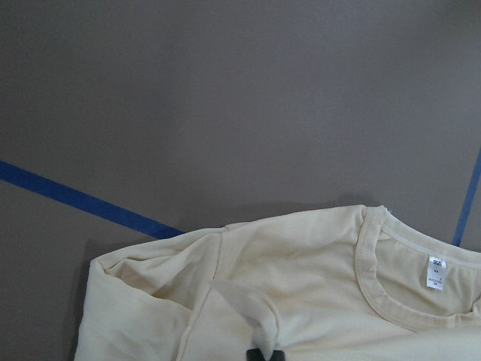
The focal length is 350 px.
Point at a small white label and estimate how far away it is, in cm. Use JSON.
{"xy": [437, 267], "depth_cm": 30.4}
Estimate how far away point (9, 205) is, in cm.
19.8
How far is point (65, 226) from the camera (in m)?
0.208
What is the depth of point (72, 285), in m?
0.209
